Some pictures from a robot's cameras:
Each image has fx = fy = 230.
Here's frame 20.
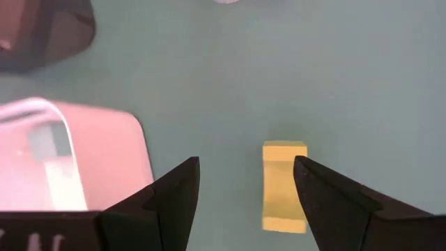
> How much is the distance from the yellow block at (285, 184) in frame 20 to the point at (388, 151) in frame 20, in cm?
Just about 8 centimeters.
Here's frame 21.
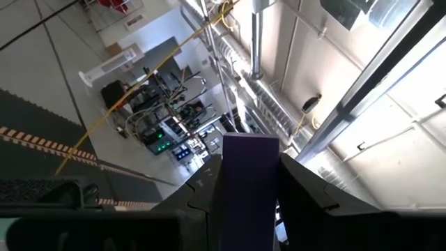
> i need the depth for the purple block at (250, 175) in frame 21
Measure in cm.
Depth: 9 centimeters.
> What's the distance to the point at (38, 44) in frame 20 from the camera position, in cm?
18 centimeters or so.
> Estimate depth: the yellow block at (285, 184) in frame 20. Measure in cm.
16 centimeters from the camera.
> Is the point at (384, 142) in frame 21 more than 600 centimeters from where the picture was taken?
no
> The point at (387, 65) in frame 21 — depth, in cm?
The point at (387, 65) in frame 21 sits about 132 centimeters away.
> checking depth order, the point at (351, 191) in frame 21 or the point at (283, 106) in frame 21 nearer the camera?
The closer one is the point at (351, 191) in frame 21.
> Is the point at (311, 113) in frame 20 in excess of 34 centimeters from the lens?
no
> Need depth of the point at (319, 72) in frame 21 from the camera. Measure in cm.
Approximately 330 centimeters.
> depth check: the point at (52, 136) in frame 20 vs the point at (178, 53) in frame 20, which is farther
That's the point at (52, 136) in frame 20.
